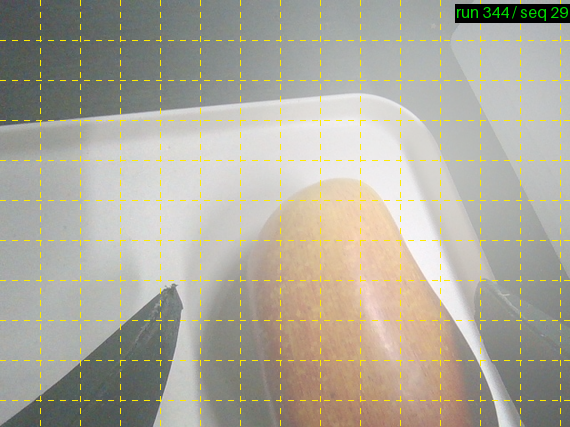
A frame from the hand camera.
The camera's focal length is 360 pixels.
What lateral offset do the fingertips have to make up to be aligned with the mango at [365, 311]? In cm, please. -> right 0.8
